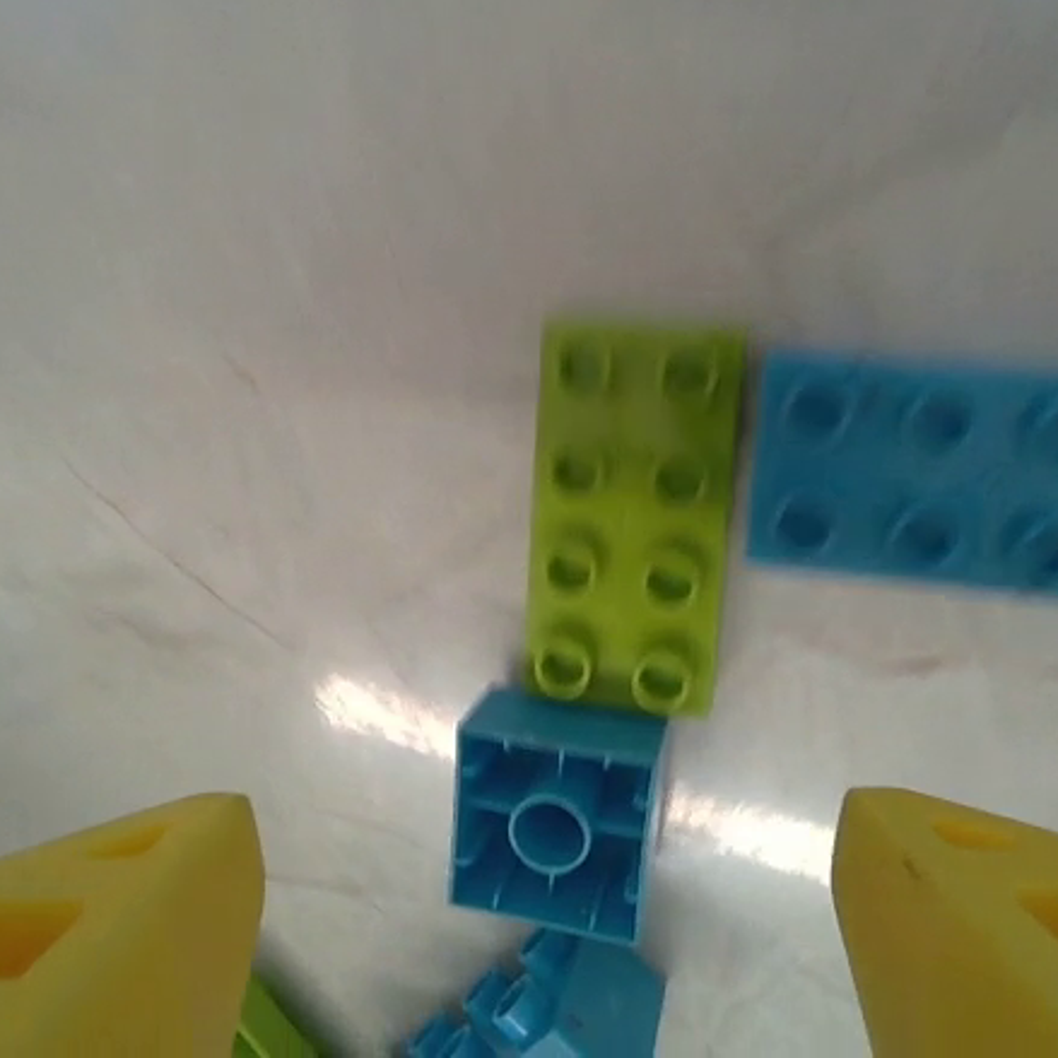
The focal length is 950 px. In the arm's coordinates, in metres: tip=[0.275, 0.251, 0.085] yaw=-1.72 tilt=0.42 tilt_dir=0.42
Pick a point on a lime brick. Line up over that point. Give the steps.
Lime brick: at (644, 509)
Spot straight below the gripper: (631, 656)
Error right in the picture ≈ 0.002 m
Error up in the picture ≈ 0.025 m
Picture right, in the arm's axes = (cos(yaw), sin(yaw)) = (cos(-1.72), sin(-1.72)) = (-0.149, -0.989)
Picture up, in the arm's axes = (-sin(yaw), cos(yaw)) = (0.989, -0.149)
Move = error right × picture right + error up × picture up = 0.002 × (-0.149, -0.989) + 0.025 × (0.989, -0.149) = (0.024, -0.006) m
Target = tip + move = (0.275, 0.251) + (0.024, -0.006) = (0.299, 0.245) m
Length of the move = √(0.024² + (-0.006)²) = 0.025 m
Lined up before moving (within 0.02 m)? 0.025 ≥ 0.02, so no
